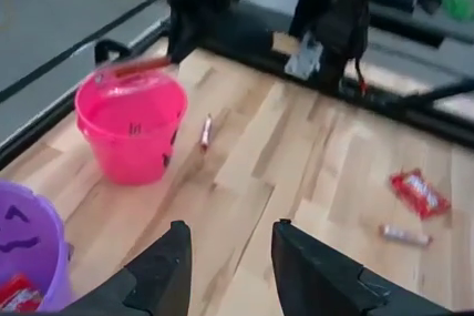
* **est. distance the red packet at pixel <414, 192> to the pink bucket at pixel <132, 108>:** 46.4 cm
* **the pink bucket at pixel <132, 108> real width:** 12.3 cm
